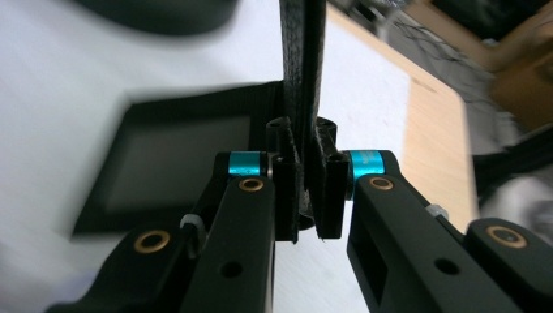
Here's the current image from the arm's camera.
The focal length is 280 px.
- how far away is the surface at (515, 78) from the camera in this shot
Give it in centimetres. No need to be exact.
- 185 cm
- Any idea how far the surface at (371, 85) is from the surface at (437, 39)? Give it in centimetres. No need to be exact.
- 235 cm
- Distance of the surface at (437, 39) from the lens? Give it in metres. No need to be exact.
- 2.18 m
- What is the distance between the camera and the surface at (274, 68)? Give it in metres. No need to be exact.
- 0.26 m
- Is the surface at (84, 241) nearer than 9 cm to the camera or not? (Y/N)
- N
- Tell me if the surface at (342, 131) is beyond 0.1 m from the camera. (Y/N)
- Y
